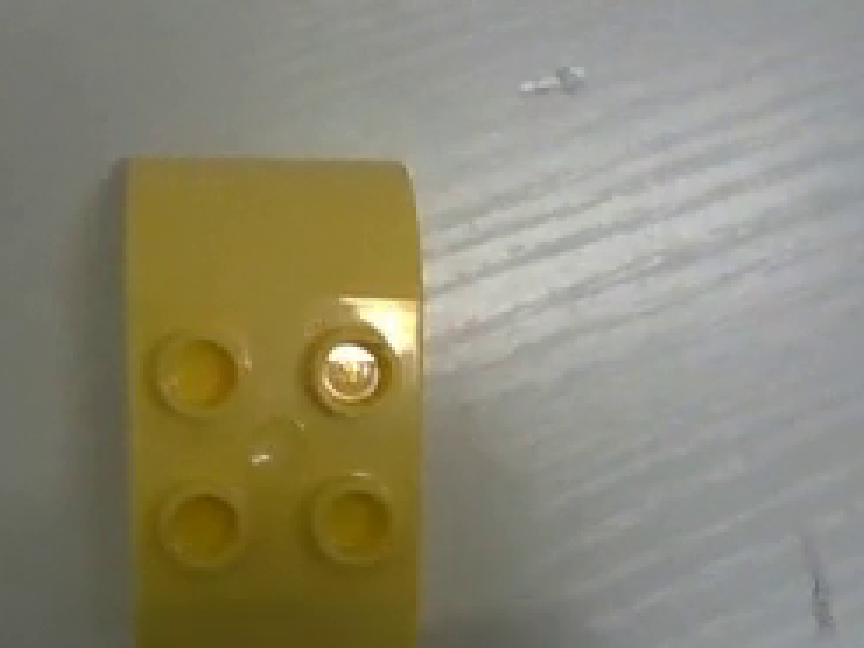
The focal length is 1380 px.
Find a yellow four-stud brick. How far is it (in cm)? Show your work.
Location: (274, 425)
Endpoints: (128, 428), (425, 413)
Apparent size = sqrt((425 - 128)^2 + (428 - 413)^2) = 297 px
Actual size ≈ 3.2 cm
Distance from the camera = focal length * actual size / apparent size = 1380 * 3.2 / 297 = 14.9 cm
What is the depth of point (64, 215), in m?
0.159
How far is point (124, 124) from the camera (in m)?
0.158
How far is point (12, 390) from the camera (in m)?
0.161
